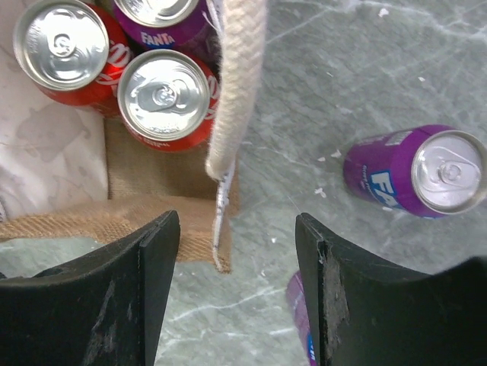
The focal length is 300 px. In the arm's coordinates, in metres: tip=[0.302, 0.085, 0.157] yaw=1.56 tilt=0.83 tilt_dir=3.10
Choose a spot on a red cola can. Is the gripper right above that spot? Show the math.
Red cola can: at (168, 88)
Going straight down, the gripper lands at: (241, 190)
Gap right in the picture ≈ -0.044 m
Gap up in the picture ≈ 0.071 m
Picture right, in the arm's axes = (cos(yaw), sin(yaw)) = (cos(1.56), sin(1.56)) = (0.011, 1.000)
Picture up, in the arm's axes = (-sin(yaw), cos(yaw)) = (-1.000, 0.011)
Move = gap right × picture right + gap up × picture up = -0.044 × (0.011, 1.000) + 0.071 × (-1.000, 0.011) = (-0.071, -0.043) m
New position = tip + move = (0.302, 0.085) + (-0.071, -0.043) = (0.231, 0.042) m
Distance to move = √((-0.071)² + (-0.043)²) = 0.083 m
Lined up (within 0.02 m)? 0.083 ≥ 0.02, so no
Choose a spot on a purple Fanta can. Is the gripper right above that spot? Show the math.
Purple Fanta can: at (427, 171)
Going straight down, the gripper lands at: (241, 190)
Gap right in the picture ≈ 0.119 m
Gap up in the picture ≈ 0.021 m
Picture right, in the arm's axes = (cos(yaw), sin(yaw)) = (cos(1.56), sin(1.56)) = (0.011, 1.000)
Picture up, in the arm's axes = (-sin(yaw), cos(yaw)) = (-1.000, 0.011)
Move = gap right × picture right + gap up × picture up = 0.119 × (0.011, 1.000) + 0.021 × (-1.000, 0.011) = (-0.020, 0.119) m
New position = tip + move = (0.302, 0.085) + (-0.020, 0.119) = (0.282, 0.204) m
Distance to move = √((-0.020)² + 0.119²) = 0.121 m
Lined up (within 0.02 m)? 0.121 ≥ 0.02, so no
